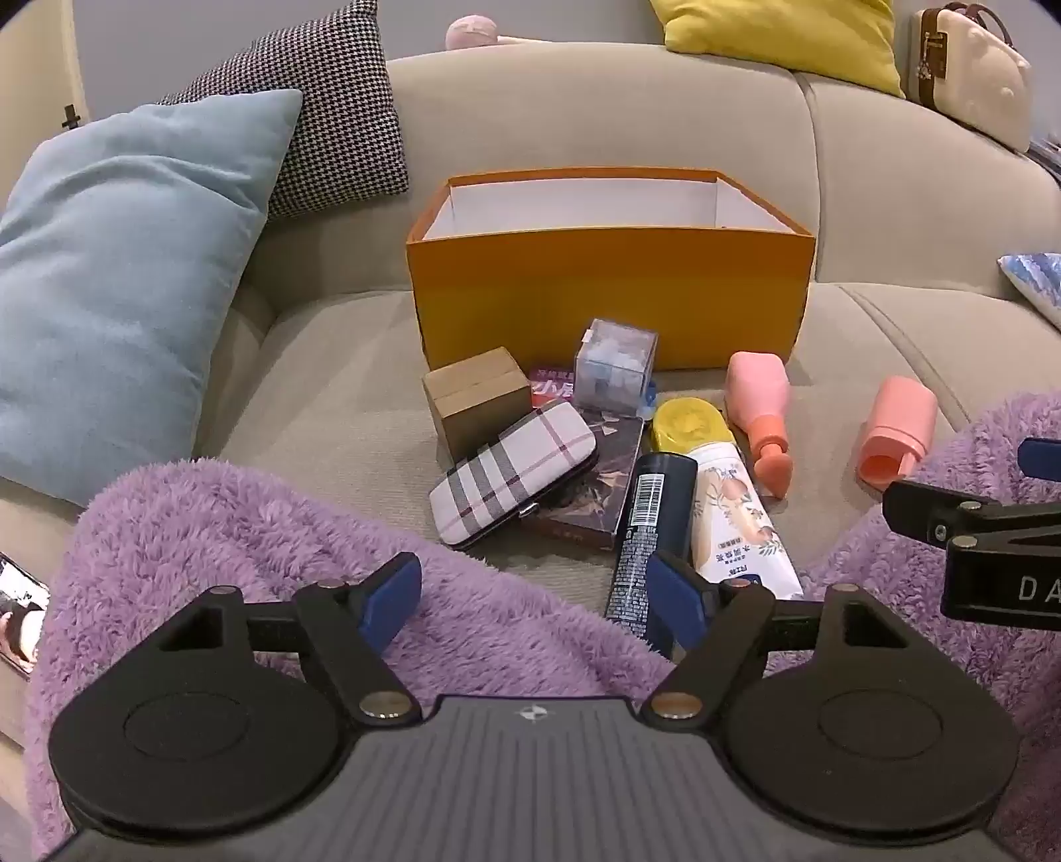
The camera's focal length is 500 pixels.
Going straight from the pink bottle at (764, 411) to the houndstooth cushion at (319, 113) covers 50.1 cm.
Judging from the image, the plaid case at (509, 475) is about 10.4 cm long.
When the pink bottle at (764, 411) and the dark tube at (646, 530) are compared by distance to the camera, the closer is the dark tube.
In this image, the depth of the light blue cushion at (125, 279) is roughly 27.9 cm.
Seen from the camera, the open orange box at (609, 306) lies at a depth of 32.2 cm.
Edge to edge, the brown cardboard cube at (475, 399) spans 5.8 cm.
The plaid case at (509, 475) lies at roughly 27.3 cm from the camera.
